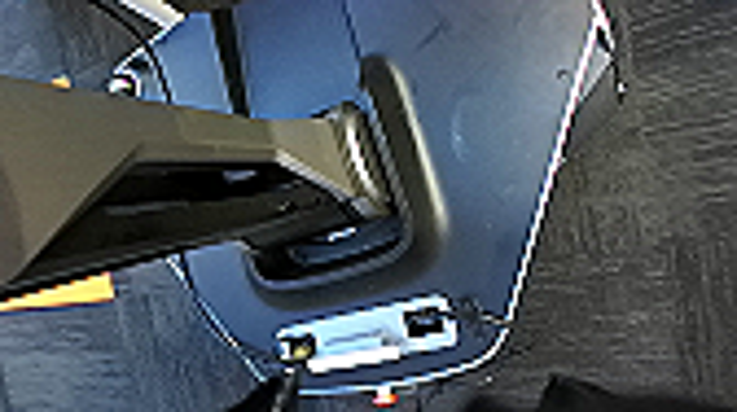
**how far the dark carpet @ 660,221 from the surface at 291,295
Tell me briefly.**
Around 57.7 cm.

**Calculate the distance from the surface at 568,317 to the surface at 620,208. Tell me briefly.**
Roughly 20.5 cm.

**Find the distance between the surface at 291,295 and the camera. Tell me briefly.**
About 48.8 cm.

